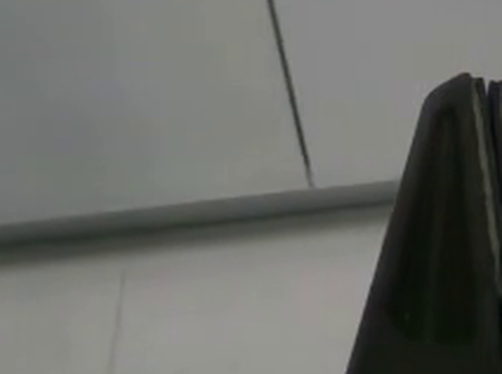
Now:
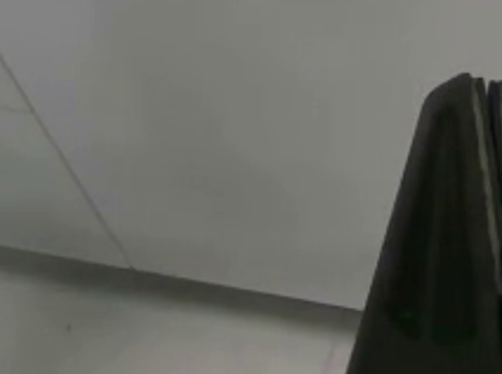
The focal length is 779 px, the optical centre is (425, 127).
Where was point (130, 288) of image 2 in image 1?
out of view
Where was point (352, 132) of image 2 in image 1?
[55, 33]
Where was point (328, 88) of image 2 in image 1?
out of view
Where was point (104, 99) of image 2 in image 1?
out of view
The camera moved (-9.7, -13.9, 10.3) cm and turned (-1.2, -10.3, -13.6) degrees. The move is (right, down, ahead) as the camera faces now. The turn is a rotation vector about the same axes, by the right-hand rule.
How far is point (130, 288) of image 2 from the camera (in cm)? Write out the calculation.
Match in image 1: out of view, so can't triangulate
Depth by eye ~ 81.7 cm
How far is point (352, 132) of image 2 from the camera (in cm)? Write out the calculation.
Match in image 1: (55, 33)
Lens distortion: small
With the camera's turn undone = (55, 33) rotated by (1.2, 10.3, 13.6) degrees = (244, -41)
Parallax in y = -41 - 132 = -173 px
Pixels from centre = -41 - 127 = -168 px
Depth = (focal length * move down - pixels from centre * move ahead) / parallax = (779 * (-13.9) - (-168) * 10.3) / (-173) = (-10828.1 - (-1730.4)) / (-173) = -9097.7 / (-173) = 52.6 cm
